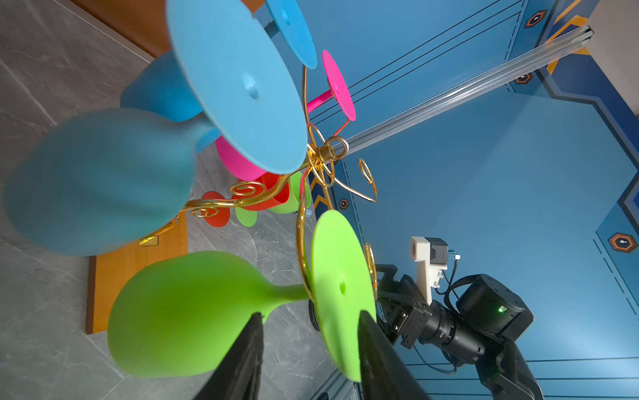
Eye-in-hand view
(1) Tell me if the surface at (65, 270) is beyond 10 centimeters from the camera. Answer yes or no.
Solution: yes
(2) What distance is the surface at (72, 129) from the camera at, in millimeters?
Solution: 118
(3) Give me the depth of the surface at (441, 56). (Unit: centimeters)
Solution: 64.4
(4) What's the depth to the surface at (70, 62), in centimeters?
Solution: 33.4
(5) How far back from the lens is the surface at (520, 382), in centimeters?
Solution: 30.2
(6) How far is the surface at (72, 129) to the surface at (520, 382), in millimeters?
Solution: 520
